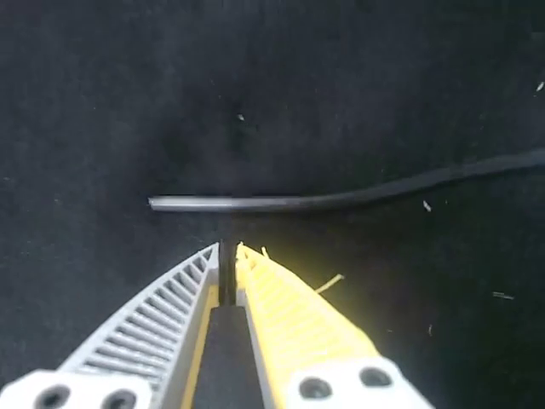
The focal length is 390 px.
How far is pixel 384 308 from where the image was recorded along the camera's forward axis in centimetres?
12.7

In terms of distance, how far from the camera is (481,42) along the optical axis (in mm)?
115

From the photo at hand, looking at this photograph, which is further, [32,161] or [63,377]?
[32,161]

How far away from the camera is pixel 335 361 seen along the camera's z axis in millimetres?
75

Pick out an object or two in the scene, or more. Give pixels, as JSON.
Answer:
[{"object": "black cable", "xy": [341, 198]}]

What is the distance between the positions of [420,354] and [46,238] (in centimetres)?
13.1

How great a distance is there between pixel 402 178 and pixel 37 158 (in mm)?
119

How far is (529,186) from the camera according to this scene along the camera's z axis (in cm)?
11.8

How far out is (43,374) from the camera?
0.068 meters

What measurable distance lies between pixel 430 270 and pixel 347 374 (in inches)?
2.62

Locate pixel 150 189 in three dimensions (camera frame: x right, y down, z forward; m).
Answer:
(-0.037, -0.003, 0.128)

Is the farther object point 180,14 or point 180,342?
point 180,14

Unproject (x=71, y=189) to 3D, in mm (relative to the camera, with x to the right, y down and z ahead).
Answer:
(-64, -3, 130)

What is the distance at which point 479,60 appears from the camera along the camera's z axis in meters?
0.116

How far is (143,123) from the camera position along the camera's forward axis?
126 millimetres

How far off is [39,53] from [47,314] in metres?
0.089

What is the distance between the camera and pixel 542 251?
0.395 ft
